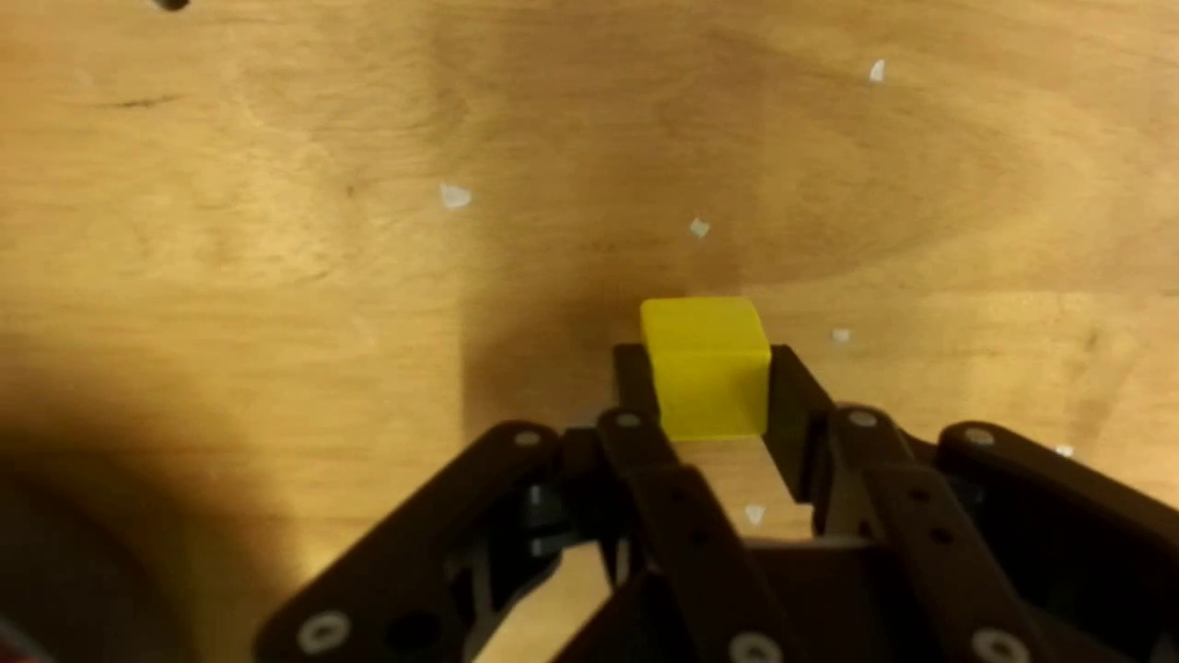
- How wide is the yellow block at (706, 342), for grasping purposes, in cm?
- Close to 2.7 cm.
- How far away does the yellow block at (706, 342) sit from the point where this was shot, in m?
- 0.157 m or so.
